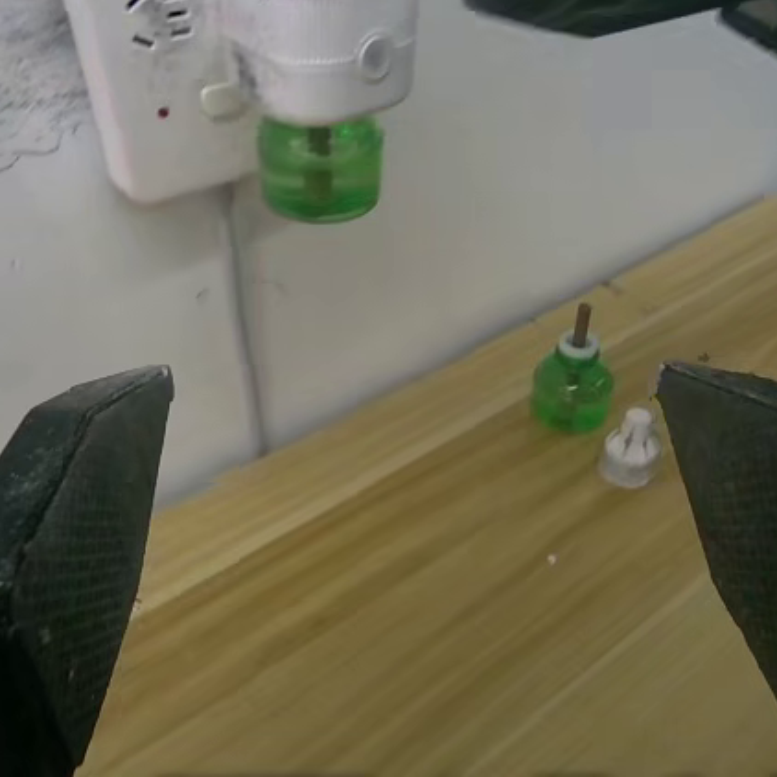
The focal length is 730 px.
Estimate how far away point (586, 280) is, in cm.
53.5
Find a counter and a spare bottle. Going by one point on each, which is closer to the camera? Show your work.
Counter: at (376, 593), depth ≈ 34.1 cm
Spare bottle: at (573, 385), depth ≈ 40.9 cm
Compare the depths: 34.1 < 40.9
Answer: counter
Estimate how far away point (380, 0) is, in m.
0.209
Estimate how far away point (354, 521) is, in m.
0.378
